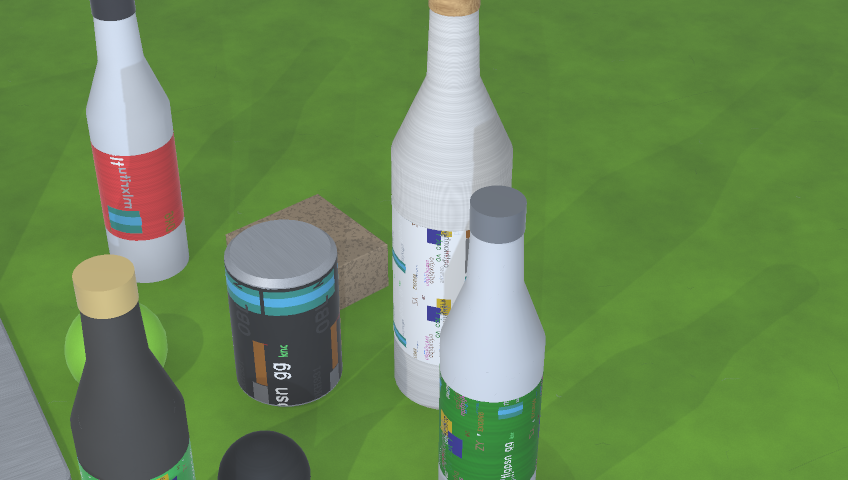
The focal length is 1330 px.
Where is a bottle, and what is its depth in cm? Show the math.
Pixel: (134, 149)
Edges: (91, 145), (173, 134)
Apparent size = √((173 - 91)² + (145 - 134)²) = 83 px
Actual size ≈ 5.9 cm
Depth = focal length × actual size / apparent size = 1330 × 5.9 / 83 = 94.5 cm
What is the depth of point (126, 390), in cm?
67.5
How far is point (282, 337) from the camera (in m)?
0.870
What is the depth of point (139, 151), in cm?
95.6
